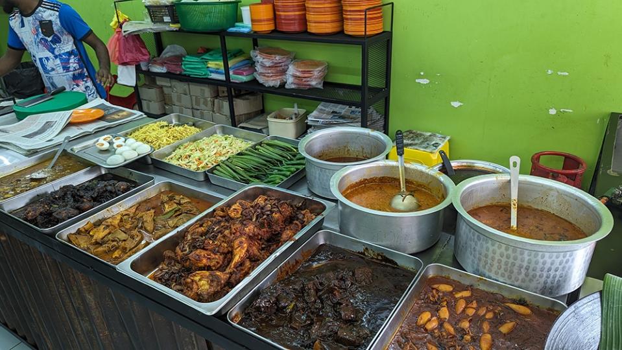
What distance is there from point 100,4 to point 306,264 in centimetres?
568

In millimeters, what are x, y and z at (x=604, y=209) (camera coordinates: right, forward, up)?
(962, 1338, -114)

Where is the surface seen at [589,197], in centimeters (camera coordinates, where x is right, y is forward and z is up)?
(96, 141, -8)

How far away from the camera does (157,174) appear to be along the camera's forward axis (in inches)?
97.6

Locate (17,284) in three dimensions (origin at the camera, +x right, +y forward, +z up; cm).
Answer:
(-178, 248, -67)

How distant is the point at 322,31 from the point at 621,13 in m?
2.11

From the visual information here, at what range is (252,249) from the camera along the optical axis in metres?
1.61

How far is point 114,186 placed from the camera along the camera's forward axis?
2.22m

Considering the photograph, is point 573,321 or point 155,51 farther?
point 155,51

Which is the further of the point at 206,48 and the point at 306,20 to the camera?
the point at 206,48

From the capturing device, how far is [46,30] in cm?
381

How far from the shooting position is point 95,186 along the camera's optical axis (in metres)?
2.29

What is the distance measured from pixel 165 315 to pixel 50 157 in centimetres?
176

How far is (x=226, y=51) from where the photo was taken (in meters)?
4.11

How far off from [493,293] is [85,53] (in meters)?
4.26

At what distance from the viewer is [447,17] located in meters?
3.29

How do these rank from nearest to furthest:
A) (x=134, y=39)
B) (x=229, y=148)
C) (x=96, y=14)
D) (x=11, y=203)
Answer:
(x=11, y=203)
(x=229, y=148)
(x=134, y=39)
(x=96, y=14)

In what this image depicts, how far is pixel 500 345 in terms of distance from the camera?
121cm

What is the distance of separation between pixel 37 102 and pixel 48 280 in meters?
1.74

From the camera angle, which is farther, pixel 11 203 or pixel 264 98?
pixel 264 98

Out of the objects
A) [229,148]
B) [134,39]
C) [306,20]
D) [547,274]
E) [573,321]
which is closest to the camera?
[573,321]

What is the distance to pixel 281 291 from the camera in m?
1.44

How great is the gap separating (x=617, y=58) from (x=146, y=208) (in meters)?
3.20
